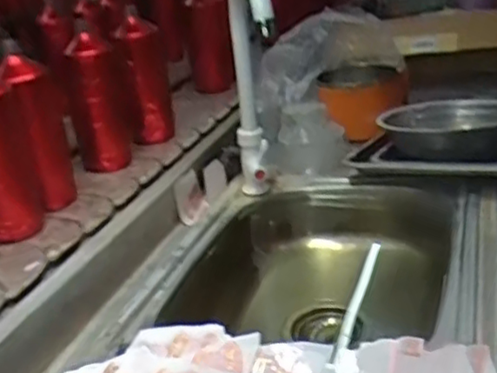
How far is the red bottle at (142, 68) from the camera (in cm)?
107.6
